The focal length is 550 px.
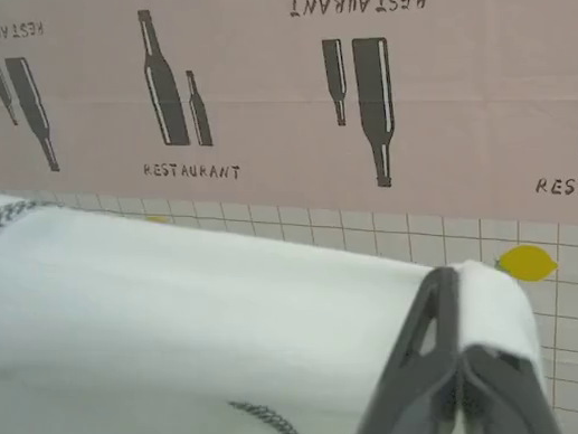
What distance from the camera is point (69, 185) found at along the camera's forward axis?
105.2 cm

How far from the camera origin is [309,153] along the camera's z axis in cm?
77.2

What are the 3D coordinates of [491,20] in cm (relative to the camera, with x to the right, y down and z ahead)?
(21.9, -21.8, 57.9)

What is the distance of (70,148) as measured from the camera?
1.012 metres

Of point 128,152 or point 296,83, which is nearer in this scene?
point 296,83

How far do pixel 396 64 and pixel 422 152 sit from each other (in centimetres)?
11.2

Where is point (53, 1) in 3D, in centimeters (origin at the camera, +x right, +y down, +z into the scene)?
(-32.9, -30.9, 90.7)

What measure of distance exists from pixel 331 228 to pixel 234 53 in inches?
10.53

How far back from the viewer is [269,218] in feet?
2.796

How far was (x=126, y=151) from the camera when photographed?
37.37 inches

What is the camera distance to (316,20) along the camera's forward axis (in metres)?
0.694

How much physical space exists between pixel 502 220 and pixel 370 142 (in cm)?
19.8

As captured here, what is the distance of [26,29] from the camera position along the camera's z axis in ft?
3.142

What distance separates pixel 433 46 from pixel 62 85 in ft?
1.990

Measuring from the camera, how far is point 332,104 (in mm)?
725

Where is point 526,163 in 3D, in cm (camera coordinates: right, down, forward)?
(27.7, -6.4, 61.1)

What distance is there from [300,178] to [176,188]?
22.6 centimetres

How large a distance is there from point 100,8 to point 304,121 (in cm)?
33.9

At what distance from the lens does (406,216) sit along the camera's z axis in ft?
2.384
